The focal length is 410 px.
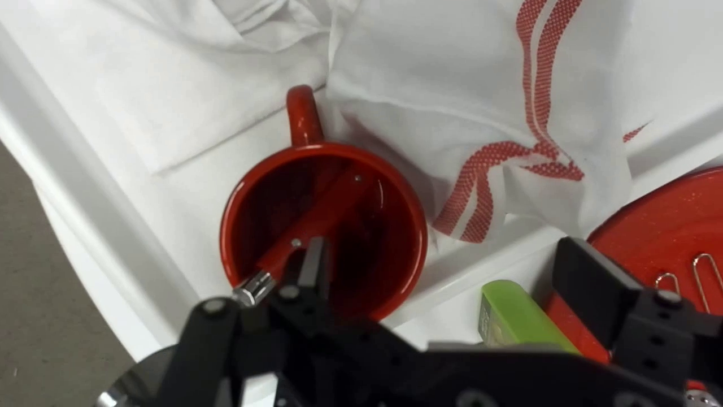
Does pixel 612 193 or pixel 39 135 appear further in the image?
pixel 39 135

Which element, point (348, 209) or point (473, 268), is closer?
point (348, 209)

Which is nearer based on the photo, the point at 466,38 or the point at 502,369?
the point at 502,369

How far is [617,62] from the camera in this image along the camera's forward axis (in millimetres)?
195

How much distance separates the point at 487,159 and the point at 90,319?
49.50 inches

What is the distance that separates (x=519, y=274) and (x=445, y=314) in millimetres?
56

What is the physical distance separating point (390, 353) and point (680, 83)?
0.894 ft

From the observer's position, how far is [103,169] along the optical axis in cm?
25.1

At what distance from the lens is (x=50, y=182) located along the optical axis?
22.9cm

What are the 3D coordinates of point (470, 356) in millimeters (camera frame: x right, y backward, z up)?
(25, -94, -35)

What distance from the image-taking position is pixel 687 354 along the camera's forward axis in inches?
3.47

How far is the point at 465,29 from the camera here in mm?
165

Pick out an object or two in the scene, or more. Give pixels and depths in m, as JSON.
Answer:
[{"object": "white tray", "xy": [74, 141], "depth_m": 0.244}, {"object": "red cup", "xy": [379, 243], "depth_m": 0.241}, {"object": "green bottle", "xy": [525, 316], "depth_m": 0.237}]

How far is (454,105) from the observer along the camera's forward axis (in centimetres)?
13.3

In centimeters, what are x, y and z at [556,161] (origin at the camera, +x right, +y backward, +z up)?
(6.5, -13.7, 1.4)

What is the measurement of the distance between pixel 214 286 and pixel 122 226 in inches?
2.65

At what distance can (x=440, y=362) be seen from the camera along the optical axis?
84 mm

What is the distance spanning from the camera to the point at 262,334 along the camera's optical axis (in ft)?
0.357
